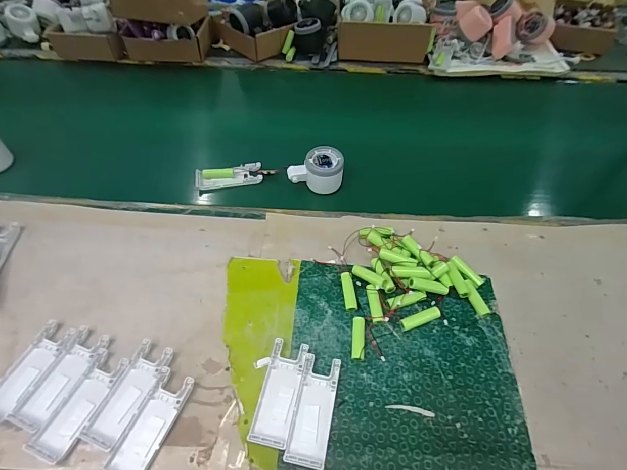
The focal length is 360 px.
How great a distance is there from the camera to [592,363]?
410mm

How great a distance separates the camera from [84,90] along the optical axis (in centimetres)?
84.9

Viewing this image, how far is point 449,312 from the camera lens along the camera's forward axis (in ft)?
1.467

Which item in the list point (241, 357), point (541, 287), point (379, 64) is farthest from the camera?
point (379, 64)

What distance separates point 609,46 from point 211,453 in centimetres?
112.7

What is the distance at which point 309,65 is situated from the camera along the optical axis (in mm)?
783

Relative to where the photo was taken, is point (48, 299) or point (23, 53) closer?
point (48, 299)

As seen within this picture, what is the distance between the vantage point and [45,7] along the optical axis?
83.6cm

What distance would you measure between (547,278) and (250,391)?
1.304 ft

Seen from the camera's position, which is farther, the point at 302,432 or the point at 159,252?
the point at 159,252

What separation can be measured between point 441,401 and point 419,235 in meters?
0.223

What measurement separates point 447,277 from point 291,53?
60.8cm

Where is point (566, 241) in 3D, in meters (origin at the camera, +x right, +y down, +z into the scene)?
(0.354, 0.010, 0.505)

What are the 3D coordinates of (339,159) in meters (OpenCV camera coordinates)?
(0.040, -0.115, 0.552)

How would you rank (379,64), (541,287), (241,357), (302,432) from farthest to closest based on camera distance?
(379,64)
(541,287)
(241,357)
(302,432)

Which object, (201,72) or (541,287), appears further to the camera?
(201,72)

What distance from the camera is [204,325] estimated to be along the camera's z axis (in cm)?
43.3

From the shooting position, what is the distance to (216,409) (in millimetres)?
378

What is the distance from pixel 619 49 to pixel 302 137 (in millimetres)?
789

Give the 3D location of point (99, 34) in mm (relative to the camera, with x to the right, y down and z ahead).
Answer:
(-447, -418, 754)

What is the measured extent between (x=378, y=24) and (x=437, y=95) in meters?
0.288

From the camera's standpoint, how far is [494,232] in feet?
1.682

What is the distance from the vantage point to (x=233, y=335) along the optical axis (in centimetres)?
42.5
